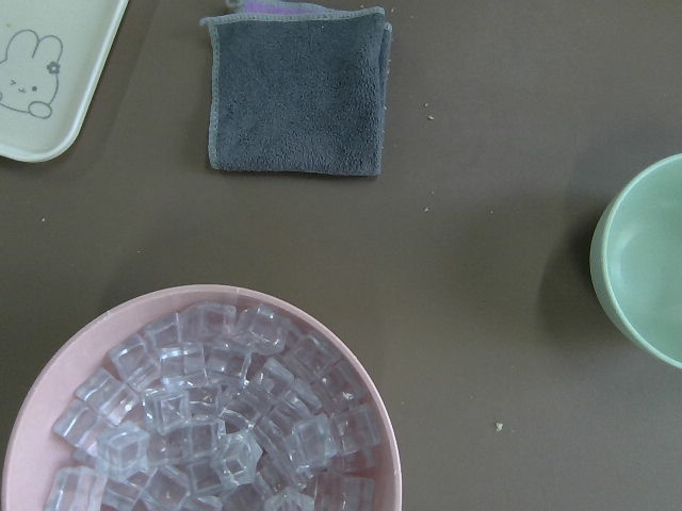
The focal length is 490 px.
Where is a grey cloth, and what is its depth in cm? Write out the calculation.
Position in the image: (299, 105)
Opposite edges: (212, 96), (385, 91)
Span in the image = √((385 - 212)² + (96 - 91)²) = 173 px
Actual span ≈ 12.5 cm
Distance from the camera = focal length × actual span / span in the image = 490 × 12.5 / 173 = 35.4 cm
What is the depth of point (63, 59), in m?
0.37
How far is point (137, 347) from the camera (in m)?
0.28
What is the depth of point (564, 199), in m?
0.35
